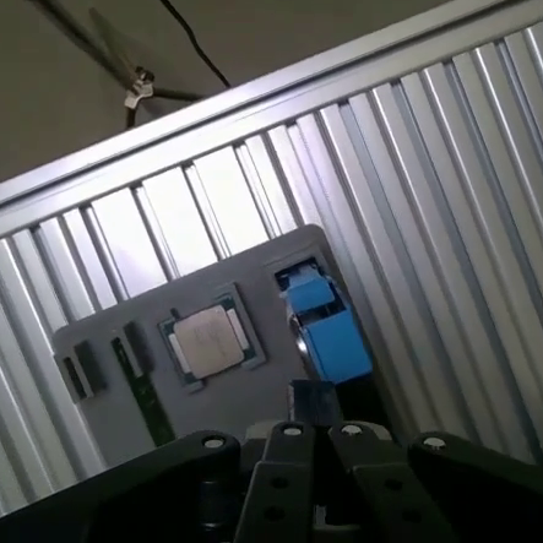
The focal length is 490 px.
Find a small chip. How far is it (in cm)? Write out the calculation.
Position in the image: (207, 340)
Opposite edges: (194, 313), (217, 371)
Span in the image = sqrt((217 - 194)^2 + (371 - 313)^2) = 62 px
Actual span ≈ 4.2 cm
Distance from the camera = focal length * actual span / span in the image = 490 * 4.2 / 62 = 33.2 cm
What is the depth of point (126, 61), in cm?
106.3
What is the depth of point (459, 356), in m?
0.35
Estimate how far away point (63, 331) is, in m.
0.34
